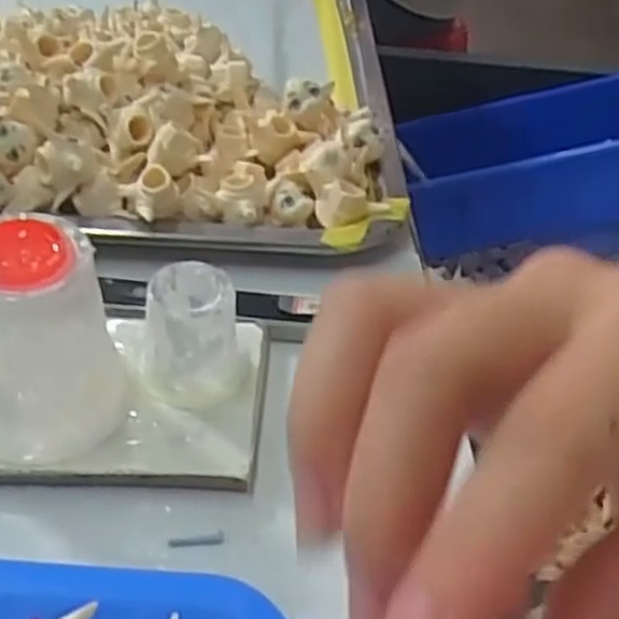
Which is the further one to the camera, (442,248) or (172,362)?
(442,248)

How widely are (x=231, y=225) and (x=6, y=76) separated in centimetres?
11.9

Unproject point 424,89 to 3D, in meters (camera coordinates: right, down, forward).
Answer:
(0.109, -0.210, 0.814)

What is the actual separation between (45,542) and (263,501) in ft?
0.22

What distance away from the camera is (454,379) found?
141 millimetres

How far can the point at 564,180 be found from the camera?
1.994 feet

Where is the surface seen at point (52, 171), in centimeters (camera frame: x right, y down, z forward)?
(-10.4, -5.6, 33.2)

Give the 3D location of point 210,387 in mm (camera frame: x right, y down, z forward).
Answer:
(-34, 26, 281)

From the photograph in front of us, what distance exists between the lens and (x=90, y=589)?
199 mm

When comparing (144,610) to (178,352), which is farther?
(178,352)

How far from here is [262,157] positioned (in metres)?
0.38

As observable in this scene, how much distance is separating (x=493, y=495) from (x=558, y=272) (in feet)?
0.17

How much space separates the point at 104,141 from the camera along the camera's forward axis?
0.36m

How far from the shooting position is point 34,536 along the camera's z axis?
0.24 metres

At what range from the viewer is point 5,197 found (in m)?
0.33

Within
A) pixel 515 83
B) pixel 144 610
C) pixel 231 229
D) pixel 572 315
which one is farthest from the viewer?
pixel 515 83

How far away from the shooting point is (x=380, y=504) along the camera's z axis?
13.3cm

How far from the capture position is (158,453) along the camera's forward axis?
0.26 metres

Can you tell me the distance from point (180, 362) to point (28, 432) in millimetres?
53

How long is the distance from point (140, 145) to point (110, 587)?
0.693ft

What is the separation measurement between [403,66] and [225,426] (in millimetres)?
611

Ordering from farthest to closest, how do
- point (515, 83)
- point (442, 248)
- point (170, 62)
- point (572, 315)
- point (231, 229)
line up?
point (515, 83)
point (442, 248)
point (170, 62)
point (231, 229)
point (572, 315)

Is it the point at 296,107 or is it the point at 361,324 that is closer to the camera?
the point at 361,324
